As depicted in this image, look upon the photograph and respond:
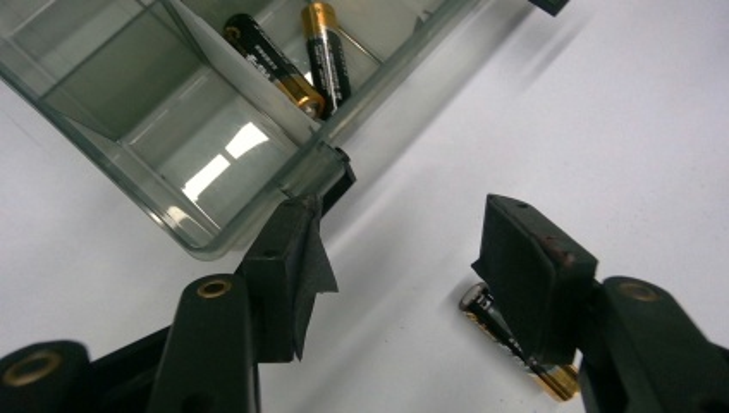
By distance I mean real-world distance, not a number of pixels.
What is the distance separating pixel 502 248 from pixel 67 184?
15.5cm

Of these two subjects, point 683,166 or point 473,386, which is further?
point 683,166

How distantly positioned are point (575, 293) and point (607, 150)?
0.119 m

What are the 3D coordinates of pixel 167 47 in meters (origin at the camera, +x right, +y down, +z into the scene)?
(-0.067, -0.054, 0.126)

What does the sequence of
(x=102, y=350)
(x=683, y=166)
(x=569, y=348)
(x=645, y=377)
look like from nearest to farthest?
1. (x=645, y=377)
2. (x=569, y=348)
3. (x=102, y=350)
4. (x=683, y=166)

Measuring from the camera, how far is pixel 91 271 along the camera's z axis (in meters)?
0.136

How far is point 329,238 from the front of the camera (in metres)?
0.144

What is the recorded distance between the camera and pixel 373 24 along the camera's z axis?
0.482ft

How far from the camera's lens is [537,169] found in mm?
155

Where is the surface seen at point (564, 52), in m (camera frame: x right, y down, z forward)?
(0.088, -0.068, 0.164)

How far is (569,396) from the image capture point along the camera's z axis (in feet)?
0.430

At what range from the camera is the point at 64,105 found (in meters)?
0.110

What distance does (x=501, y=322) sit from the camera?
133 millimetres

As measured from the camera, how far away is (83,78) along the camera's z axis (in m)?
0.108

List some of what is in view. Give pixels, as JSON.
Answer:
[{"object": "loose battery", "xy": [516, 353]}]

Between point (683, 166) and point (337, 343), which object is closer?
point (337, 343)

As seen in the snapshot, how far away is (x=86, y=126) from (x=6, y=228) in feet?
0.180

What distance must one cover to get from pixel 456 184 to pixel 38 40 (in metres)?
0.175
